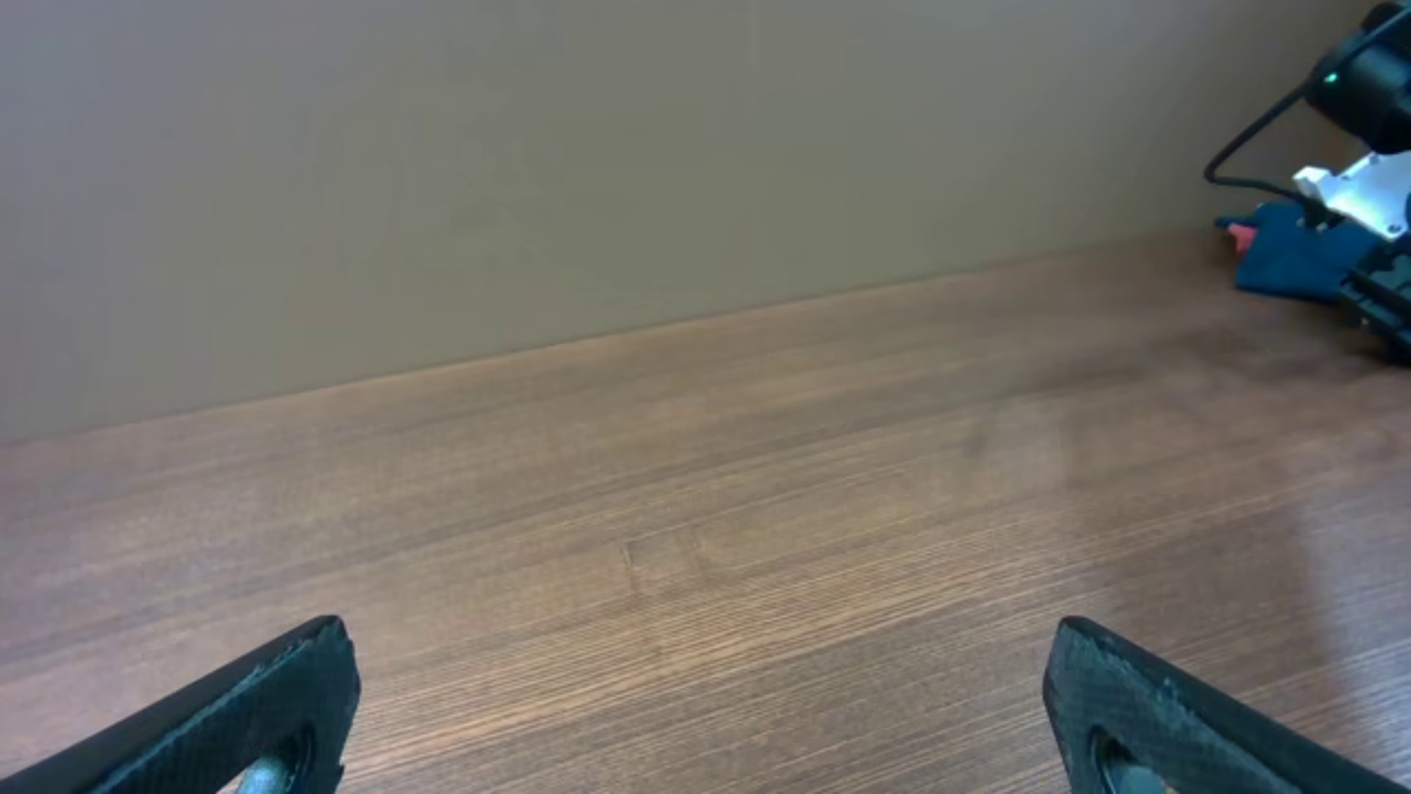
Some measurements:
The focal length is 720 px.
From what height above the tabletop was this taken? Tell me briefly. The camera is 0.255 metres above the tabletop.
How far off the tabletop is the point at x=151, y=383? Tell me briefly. Relative to the tabletop, the height of the point at x=151, y=383 is 0.029 metres.
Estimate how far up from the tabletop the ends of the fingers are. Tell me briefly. The fingertips are 0.179 metres off the tabletop.
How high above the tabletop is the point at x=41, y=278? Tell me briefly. Measured up from the tabletop, the point at x=41, y=278 is at 0.118 metres.
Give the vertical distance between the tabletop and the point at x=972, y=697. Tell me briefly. Relative to the tabletop, the height of the point at x=972, y=697 is 0.000 metres.
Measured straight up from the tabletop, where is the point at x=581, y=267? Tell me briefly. Relative to the tabletop, the height of the point at x=581, y=267 is 0.066 metres.
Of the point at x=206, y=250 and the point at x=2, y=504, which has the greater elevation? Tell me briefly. Of the point at x=206, y=250 and the point at x=2, y=504, the point at x=206, y=250 is higher.
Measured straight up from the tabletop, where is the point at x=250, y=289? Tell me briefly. The point at x=250, y=289 is 0.089 metres above the tabletop.
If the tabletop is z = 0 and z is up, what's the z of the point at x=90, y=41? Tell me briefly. Measured up from the tabletop, the point at x=90, y=41 is at 0.254 metres.
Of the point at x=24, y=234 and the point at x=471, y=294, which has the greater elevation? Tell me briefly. Of the point at x=24, y=234 and the point at x=471, y=294, the point at x=24, y=234 is higher.
